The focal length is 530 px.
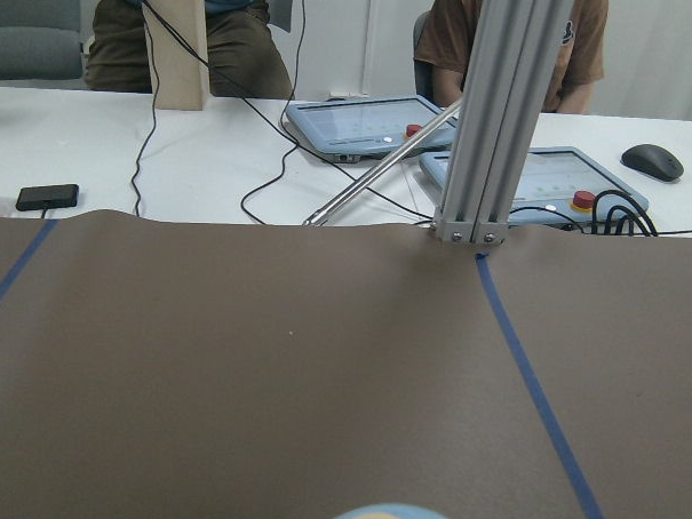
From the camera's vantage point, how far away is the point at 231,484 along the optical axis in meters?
0.296

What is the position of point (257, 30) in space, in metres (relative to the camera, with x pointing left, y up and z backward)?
(0.207, 0.540, -1.250)

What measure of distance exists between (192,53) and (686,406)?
3.042 feet

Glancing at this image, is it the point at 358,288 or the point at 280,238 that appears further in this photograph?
the point at 280,238

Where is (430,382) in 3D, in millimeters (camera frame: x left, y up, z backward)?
(-59, -85, -368)

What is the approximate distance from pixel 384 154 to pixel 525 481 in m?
0.663

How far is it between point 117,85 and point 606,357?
4.176 ft

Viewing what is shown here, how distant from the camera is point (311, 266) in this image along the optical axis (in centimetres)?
46.7

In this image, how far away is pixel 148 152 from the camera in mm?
873

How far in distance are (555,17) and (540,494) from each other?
1.109 ft

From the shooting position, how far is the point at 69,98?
103.7 centimetres

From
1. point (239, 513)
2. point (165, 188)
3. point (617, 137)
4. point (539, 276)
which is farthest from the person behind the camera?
point (617, 137)

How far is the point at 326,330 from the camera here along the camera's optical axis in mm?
402

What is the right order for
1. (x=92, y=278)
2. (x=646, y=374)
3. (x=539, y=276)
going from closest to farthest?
(x=646, y=374), (x=92, y=278), (x=539, y=276)

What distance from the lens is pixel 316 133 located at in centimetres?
91.1

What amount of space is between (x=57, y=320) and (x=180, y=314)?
0.087 metres

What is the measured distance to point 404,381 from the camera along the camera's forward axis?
366 mm

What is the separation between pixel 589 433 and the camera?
1.119 ft

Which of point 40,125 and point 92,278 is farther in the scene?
point 40,125

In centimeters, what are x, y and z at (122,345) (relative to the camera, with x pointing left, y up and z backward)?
(15.7, -6.1, -37.4)

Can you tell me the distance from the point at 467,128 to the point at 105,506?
375 millimetres

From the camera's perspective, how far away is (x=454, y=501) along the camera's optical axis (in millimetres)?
297

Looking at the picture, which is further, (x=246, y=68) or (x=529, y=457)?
(x=246, y=68)
